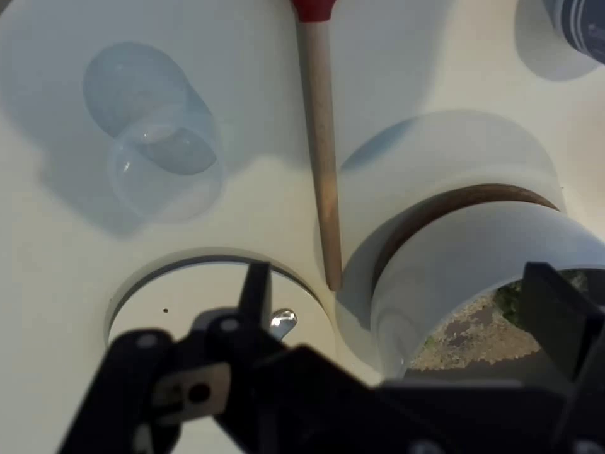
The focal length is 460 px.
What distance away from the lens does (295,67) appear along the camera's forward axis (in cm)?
31.9

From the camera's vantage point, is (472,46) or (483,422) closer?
(483,422)

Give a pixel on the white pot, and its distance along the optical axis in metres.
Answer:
(461, 252), 0.315 metres

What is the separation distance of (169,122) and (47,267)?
6.42 inches

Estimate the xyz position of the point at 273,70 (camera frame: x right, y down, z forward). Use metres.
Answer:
(-0.020, -0.108, 0.319)

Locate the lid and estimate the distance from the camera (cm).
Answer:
[191,294], 38.7 cm

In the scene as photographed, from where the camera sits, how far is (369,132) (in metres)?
0.346

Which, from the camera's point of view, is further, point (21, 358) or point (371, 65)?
point (21, 358)

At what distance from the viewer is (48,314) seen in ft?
1.310

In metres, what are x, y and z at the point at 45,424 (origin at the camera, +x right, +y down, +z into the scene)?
(-0.249, 0.191, 0.452)

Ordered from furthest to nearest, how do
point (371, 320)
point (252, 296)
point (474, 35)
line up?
point (371, 320) → point (474, 35) → point (252, 296)

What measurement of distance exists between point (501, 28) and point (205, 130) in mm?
218

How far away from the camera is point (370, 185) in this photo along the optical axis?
0.367 meters

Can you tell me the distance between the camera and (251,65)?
31.6 cm

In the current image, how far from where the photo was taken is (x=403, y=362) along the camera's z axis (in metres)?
0.301

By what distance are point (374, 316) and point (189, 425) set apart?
9.00 inches

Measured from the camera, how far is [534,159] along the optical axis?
0.365 meters

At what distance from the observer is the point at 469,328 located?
16.87 inches

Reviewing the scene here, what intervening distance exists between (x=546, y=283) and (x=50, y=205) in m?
0.342
